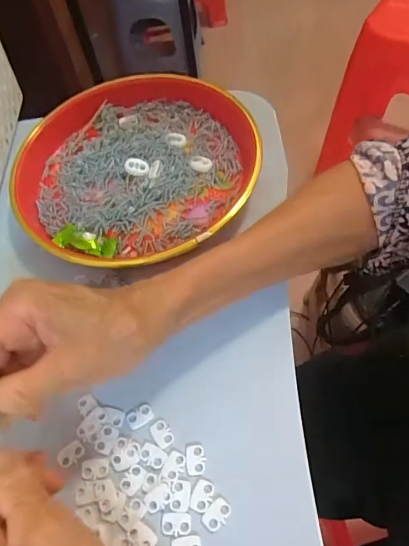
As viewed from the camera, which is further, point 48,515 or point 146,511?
point 146,511

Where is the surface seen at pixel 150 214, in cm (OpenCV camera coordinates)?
(-4.8, -5.0, 37.6)

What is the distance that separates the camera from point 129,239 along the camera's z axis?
36.6 cm

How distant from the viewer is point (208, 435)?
277 millimetres

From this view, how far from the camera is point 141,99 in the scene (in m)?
0.453

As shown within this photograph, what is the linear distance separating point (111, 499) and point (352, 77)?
127.3 cm

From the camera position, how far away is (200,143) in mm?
415

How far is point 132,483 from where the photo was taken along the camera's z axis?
263 mm

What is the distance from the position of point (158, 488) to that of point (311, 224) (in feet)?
0.645

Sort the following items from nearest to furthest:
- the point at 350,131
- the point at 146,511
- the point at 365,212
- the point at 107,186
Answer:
the point at 146,511
the point at 365,212
the point at 107,186
the point at 350,131

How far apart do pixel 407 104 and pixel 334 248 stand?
1371 mm

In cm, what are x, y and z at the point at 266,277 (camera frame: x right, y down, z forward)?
(4.1, 0.4, 28.5)

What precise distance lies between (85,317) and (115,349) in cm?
2.3

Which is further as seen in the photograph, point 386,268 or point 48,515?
point 386,268

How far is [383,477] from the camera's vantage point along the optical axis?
0.473 m

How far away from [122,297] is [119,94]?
28.6cm

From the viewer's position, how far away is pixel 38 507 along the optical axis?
0.191 meters

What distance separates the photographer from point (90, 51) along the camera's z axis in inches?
82.40

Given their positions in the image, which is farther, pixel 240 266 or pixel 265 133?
pixel 265 133

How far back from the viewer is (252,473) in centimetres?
26.2

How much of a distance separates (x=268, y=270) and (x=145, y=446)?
0.143 meters

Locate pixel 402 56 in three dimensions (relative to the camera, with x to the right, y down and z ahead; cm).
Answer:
(53.1, -57.6, 118.8)

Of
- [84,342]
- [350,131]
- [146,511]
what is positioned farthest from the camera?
[350,131]
